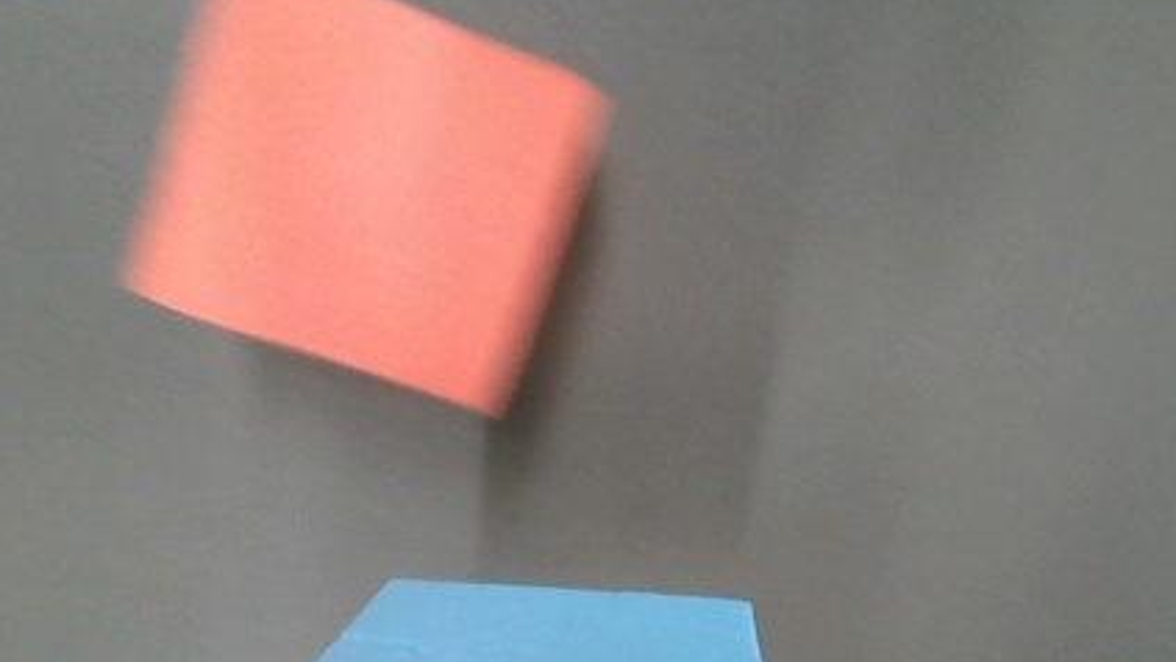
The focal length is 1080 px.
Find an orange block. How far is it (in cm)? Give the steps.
Location: (373, 171)
Edge pixels: (307, 351), (420, 11)
Size in pixels = √((420 − 307)² + (351 − 11)²) = 358 px
Real size ≈ 5.9 cm
Distance from the camera = focal length × real size ÷ size in pixels = 1080 × 5.9 ÷ 358 = 17.8 cm
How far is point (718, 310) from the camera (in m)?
0.24
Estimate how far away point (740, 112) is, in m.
0.24
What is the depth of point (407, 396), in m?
0.24
